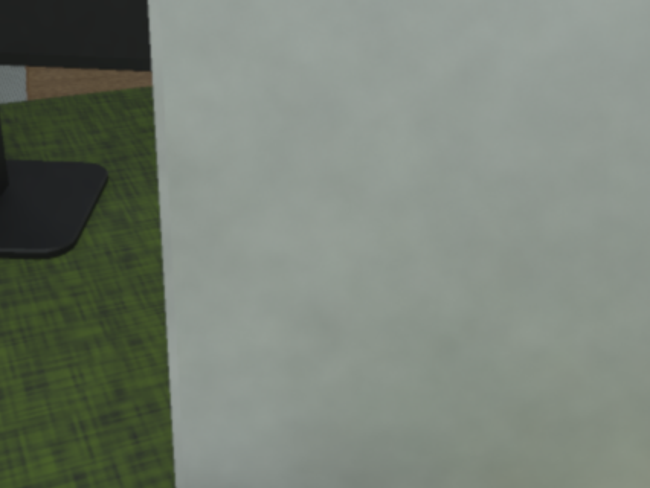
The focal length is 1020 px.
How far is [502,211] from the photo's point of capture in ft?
1.588

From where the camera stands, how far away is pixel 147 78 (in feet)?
6.266

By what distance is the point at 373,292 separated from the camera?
1.691 feet

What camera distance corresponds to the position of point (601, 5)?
42.9cm

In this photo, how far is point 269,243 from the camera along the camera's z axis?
508mm

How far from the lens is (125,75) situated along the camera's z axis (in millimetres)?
1920

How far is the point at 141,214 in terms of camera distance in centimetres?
94.6

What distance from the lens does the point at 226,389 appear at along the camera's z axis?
0.556m

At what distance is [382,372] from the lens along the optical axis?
21.25 inches
